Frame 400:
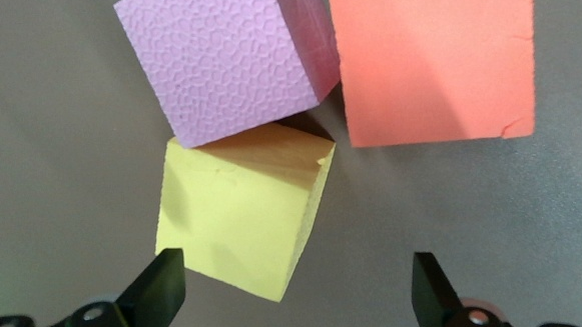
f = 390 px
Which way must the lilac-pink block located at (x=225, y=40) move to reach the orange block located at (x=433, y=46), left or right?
right

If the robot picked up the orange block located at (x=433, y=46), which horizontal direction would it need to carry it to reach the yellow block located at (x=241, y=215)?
left

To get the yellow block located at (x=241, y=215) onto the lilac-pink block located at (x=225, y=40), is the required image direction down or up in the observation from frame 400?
up

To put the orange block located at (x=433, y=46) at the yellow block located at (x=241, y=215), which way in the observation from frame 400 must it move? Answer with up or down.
down

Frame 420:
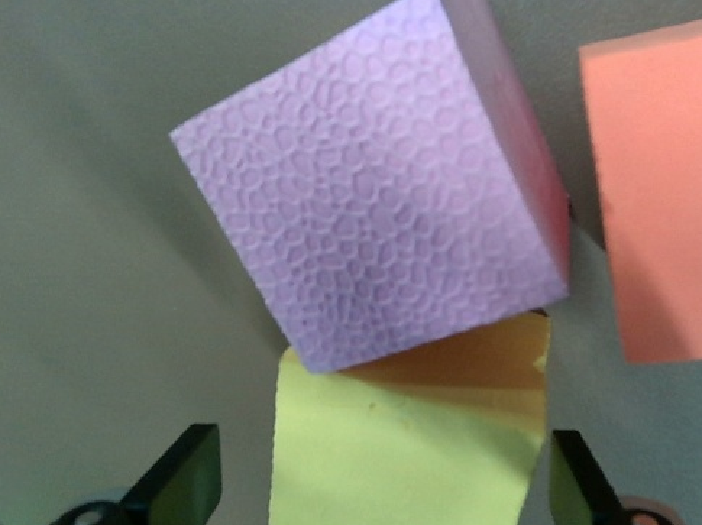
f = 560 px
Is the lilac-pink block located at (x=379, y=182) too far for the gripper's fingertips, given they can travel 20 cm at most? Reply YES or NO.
NO

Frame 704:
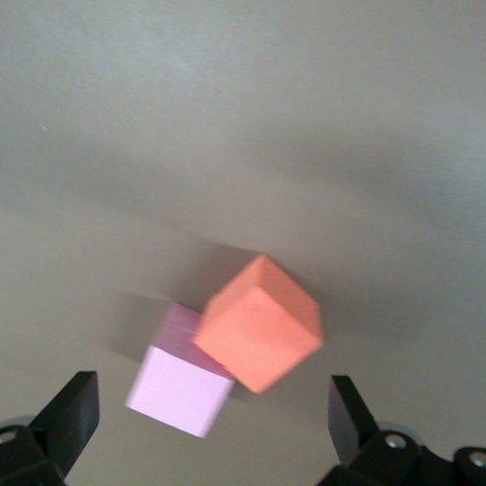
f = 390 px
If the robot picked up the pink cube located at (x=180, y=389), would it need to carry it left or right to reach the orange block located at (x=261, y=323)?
right

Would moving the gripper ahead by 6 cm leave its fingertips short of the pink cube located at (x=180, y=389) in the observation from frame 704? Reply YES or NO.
YES

